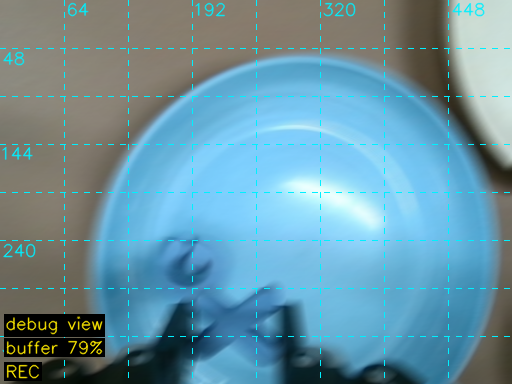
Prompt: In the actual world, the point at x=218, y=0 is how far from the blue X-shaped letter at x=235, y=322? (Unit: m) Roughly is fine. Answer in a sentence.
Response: The direct distance between the point at x=218, y=0 and the blue X-shaped letter at x=235, y=322 works out to 0.15 m.

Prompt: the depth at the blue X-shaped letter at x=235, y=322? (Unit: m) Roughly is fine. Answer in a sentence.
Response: The depth of the blue X-shaped letter at x=235, y=322 is 0.14 m.

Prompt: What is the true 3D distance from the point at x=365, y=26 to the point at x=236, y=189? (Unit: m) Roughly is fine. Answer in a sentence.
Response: As the crow flies, the point at x=365, y=26 to the point at x=236, y=189 is 0.11 m.

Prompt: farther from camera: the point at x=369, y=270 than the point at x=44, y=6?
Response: yes

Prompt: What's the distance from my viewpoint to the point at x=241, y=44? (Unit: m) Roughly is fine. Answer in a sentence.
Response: The camera's distance to the point at x=241, y=44 comes out to 0.21 m.

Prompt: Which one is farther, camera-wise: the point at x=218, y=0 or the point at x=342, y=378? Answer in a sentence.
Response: Of the point at x=218, y=0 and the point at x=342, y=378, the one farther from the camera is the point at x=218, y=0.

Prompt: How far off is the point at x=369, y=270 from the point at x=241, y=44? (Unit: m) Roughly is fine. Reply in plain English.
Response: Straight-line distance, the point at x=241, y=44 to the point at x=369, y=270: 0.14 m.

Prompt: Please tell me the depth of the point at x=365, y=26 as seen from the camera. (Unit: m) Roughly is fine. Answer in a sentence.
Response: The distance from the camera to the point at x=365, y=26 is 0.22 m.

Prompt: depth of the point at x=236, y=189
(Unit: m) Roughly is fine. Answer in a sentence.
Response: The range from the camera to the point at x=236, y=189 is 0.21 m.

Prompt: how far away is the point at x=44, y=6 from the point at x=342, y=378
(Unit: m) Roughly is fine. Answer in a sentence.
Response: Measured point to point, the point at x=342, y=378 and the point at x=44, y=6 are 0.20 m apart.

